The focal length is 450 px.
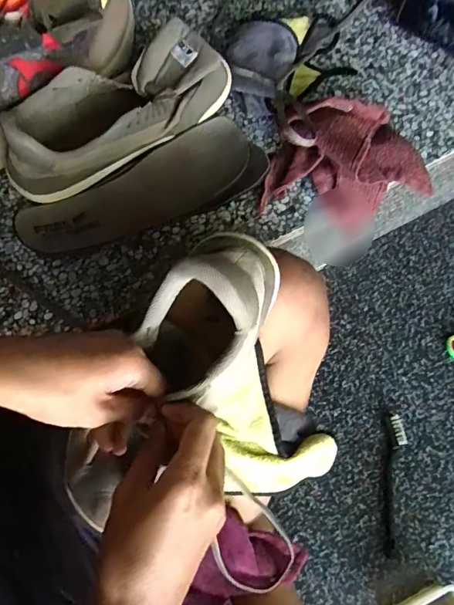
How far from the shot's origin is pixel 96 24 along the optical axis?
1.681 feet

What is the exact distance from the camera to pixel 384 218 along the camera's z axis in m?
0.63

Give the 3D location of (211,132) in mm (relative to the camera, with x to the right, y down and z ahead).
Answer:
(-19, -203, 534)

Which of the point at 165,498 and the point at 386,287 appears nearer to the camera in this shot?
the point at 165,498

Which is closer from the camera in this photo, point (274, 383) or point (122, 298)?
point (274, 383)

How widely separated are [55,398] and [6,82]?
0.36 m

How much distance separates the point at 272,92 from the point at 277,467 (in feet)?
1.39

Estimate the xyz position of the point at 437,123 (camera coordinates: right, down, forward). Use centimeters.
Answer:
(26.3, -22.4, 55.9)

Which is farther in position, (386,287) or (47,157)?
(386,287)

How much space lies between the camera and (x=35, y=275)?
494mm

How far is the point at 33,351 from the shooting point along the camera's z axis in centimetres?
30.3

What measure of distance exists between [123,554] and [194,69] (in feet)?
1.57

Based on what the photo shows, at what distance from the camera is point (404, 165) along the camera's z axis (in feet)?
1.72

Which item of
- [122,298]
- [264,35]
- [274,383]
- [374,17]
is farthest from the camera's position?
[374,17]

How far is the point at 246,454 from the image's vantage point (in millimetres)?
410

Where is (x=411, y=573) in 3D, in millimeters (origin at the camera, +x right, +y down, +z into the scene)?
(231, 340, 560)

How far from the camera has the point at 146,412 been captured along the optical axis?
0.37m

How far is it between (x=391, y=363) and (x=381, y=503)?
187 mm

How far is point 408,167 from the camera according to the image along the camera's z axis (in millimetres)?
525

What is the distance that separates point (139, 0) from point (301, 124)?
0.33 m

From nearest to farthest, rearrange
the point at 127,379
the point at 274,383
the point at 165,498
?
the point at 165,498
the point at 127,379
the point at 274,383

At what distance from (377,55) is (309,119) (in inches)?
7.20

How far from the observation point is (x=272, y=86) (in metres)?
0.54
